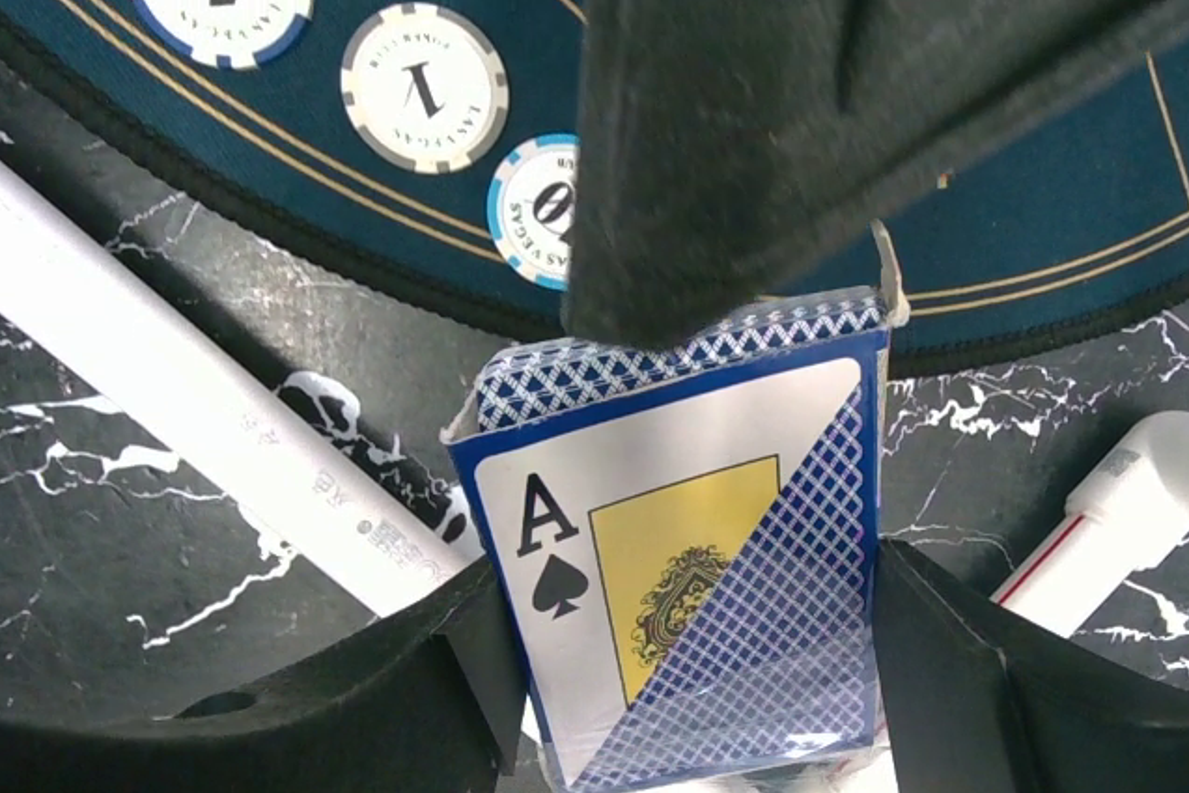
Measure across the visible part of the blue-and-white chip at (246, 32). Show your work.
True span ≈ 3.2 cm
Edge pixels: (155, 32), (301, 32)
Span in the image = 301 − 155 = 146 px
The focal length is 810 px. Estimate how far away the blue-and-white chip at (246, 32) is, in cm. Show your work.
Distance from the camera = focal length × true span ÷ span in the image = 810 × 3.2 ÷ 146 = 17.8 cm
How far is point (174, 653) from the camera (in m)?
0.224
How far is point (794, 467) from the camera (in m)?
0.128
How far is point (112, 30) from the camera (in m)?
0.188
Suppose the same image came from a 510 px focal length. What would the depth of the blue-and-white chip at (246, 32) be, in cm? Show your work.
Distance from the camera = focal length × true span ÷ span in the image = 510 × 3.2 ÷ 146 = 11.2 cm
